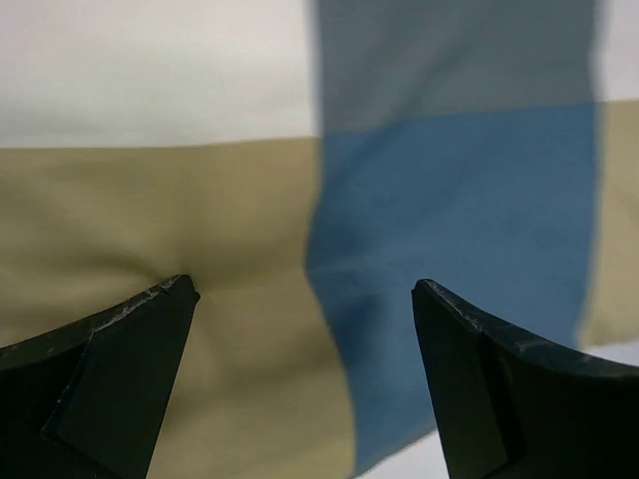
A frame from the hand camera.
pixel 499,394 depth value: 80 millimeters
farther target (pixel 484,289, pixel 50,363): Pixel 484,289
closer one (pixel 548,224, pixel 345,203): Pixel 345,203
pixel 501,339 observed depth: 88 millimeters
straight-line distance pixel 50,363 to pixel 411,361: 150 millimeters
